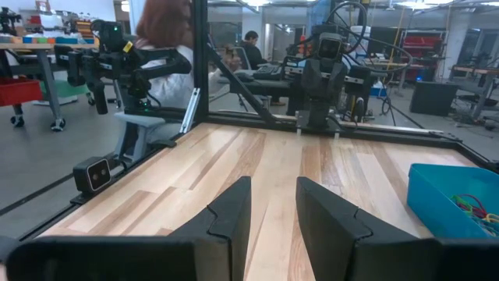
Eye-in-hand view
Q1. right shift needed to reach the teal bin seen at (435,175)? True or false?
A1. True

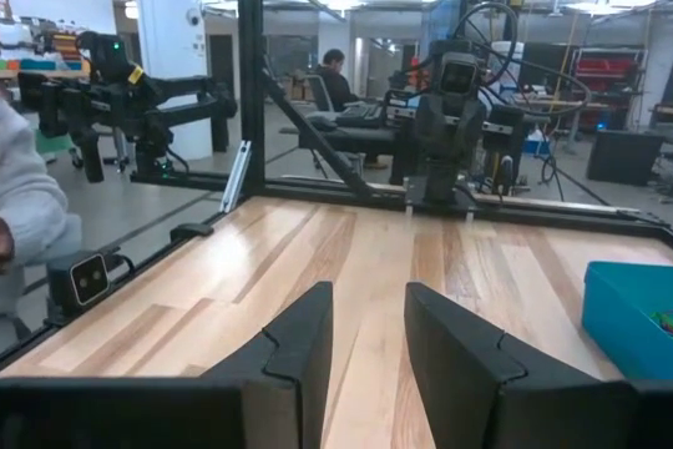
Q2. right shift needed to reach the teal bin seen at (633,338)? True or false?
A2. True

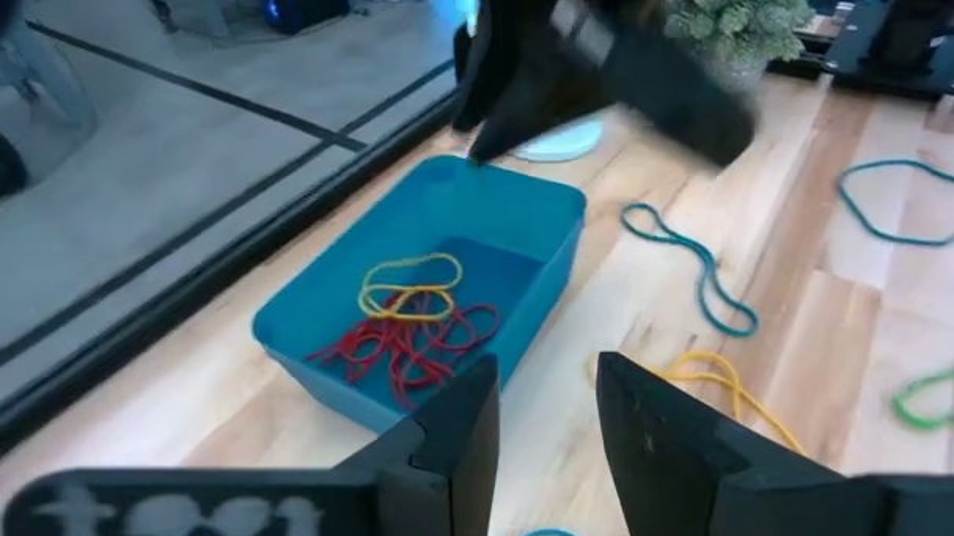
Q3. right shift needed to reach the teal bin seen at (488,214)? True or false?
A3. False

